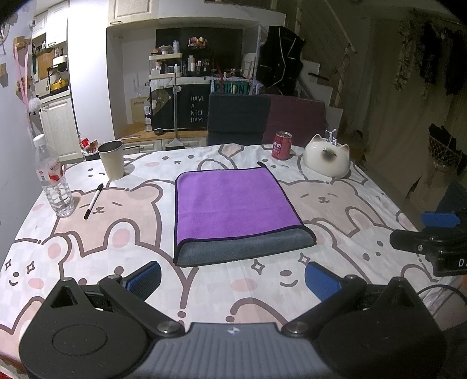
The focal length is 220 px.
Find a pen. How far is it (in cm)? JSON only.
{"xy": [101, 186], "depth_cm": 54.9}
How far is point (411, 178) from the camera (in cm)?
196.2
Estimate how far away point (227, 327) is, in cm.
6.0
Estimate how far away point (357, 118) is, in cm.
262.0
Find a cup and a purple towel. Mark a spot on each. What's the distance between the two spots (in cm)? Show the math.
Cup: at (111, 152), depth ≈ 51.7 cm
Purple towel: at (232, 209), depth ≈ 51.9 cm
Gap across the image ≈ 37.2 cm
Depth gap = 51.9 - 51.7 = 0.2 cm
Distance = sqrt(gap across the image^2 + depth gap^2) = sqrt(37.2^2 + 0.2^2) = 37.2 cm
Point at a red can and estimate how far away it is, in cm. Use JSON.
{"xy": [282, 140], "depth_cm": 69.6}
